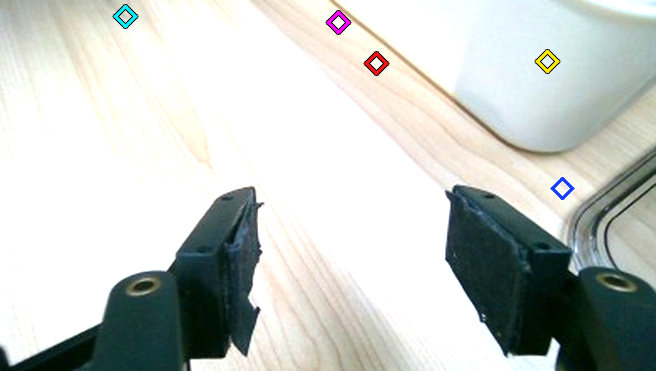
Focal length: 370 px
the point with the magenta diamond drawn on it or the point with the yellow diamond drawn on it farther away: the point with the magenta diamond drawn on it
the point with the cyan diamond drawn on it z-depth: 10 in
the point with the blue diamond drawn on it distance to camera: 6 in
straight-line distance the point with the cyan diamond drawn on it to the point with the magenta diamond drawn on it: 6 in
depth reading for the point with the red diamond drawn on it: 8 in
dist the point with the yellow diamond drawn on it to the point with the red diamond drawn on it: 4 in
